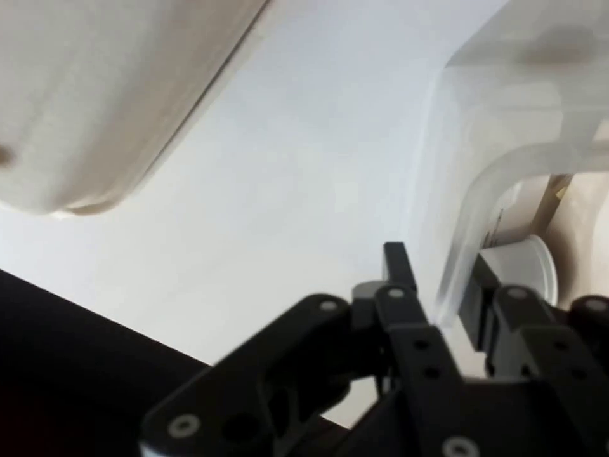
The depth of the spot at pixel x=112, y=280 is 11.6 inches.
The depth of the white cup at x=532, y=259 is 10.4 inches.
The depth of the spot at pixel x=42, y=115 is 5.4 inches.
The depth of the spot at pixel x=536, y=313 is 4.6 inches.
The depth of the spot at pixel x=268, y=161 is 9.6 inches.
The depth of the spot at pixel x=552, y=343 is 3.8 inches.
